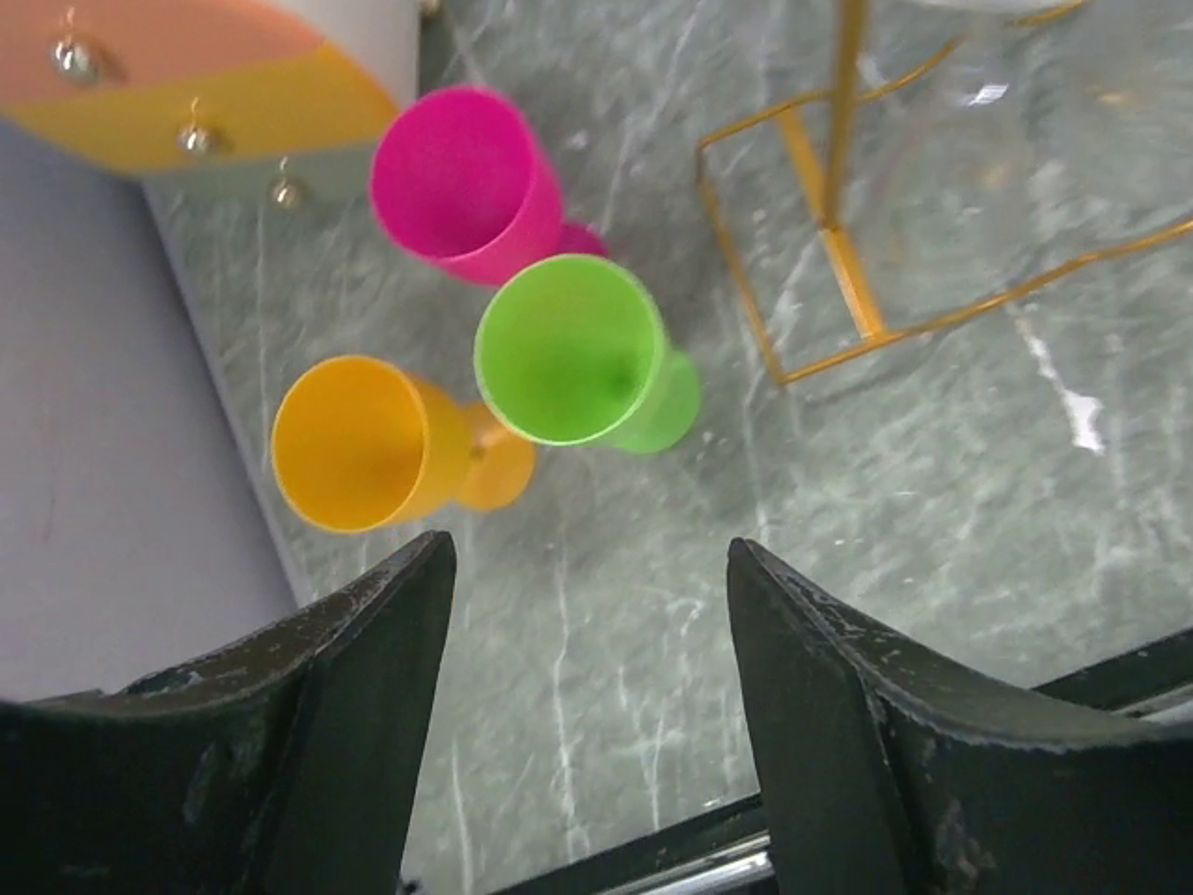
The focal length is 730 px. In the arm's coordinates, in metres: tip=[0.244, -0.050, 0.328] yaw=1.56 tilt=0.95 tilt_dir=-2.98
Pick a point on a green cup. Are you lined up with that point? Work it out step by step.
Green cup: at (578, 362)
Spot straight below the gripper: (726, 510)
Error right in the image ≈ -0.073 m
Error up in the image ≈ 0.082 m
Image right, in the arm's axes = (cos(yaw), sin(yaw)) = (cos(1.56), sin(1.56)) = (0.011, 1.000)
Image up, in the arm's axes = (-sin(yaw), cos(yaw)) = (-1.000, 0.011)
Move = error right × image right + error up × image up = -0.073 × (0.011, 1.000) + 0.082 × (-1.000, 0.011) = (-0.083, -0.072) m
Goal = tip + move = (0.244, -0.050) + (-0.083, -0.072) = (0.161, -0.122) m
Length of the move = √((-0.083)² + (-0.072)²) = 0.110 m
Lined up (within 0.02 m)? 0.110 ≥ 0.02, so no
